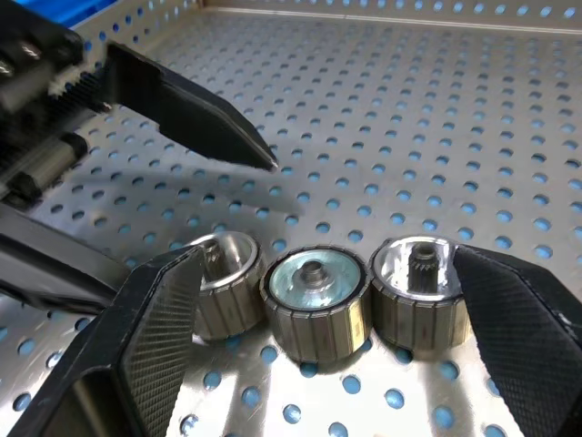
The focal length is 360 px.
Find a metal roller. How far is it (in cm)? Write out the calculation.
Position in the image: (316, 296)
Edges: (304, 248), (337, 359)
Size in the image = √((337 − 304)² + (359 − 248)²) = 116 px
Actual size ≈ 3.9 cm
Distance from the camera = focal length × actual size ÷ size in the image = 360 × 3.9 ÷ 116 = 12.1 cm
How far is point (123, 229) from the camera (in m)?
0.174
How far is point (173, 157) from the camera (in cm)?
20.7
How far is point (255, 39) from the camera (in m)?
0.302
